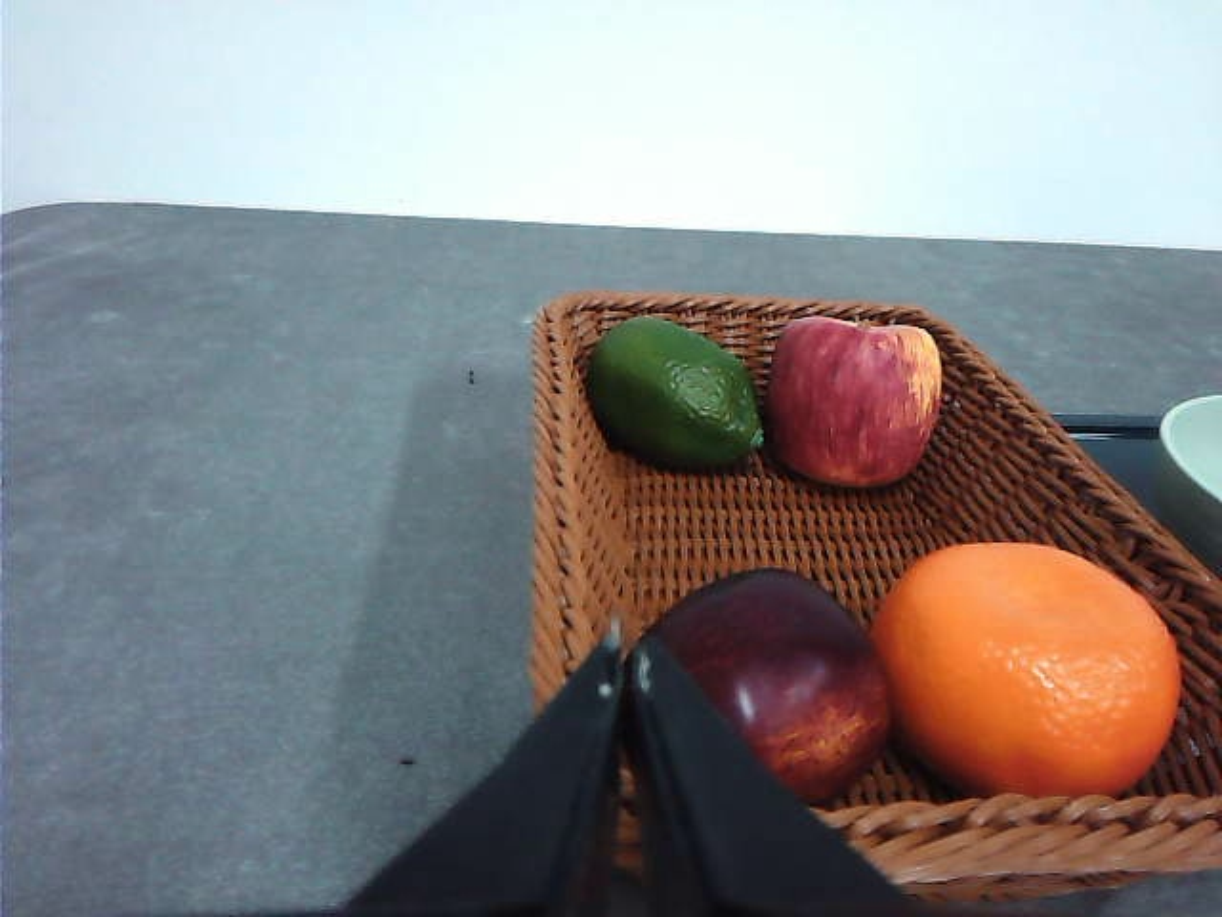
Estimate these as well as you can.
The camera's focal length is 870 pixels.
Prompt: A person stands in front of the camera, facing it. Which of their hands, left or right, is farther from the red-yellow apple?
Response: right

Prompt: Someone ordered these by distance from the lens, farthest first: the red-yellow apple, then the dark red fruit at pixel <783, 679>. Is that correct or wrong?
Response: correct

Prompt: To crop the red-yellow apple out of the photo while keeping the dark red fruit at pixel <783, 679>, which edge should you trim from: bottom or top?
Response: top

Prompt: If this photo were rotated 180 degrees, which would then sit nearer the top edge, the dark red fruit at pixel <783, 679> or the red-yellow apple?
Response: the dark red fruit

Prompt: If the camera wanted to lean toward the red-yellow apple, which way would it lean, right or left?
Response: right

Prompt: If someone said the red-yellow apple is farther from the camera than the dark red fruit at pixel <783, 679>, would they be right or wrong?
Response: right

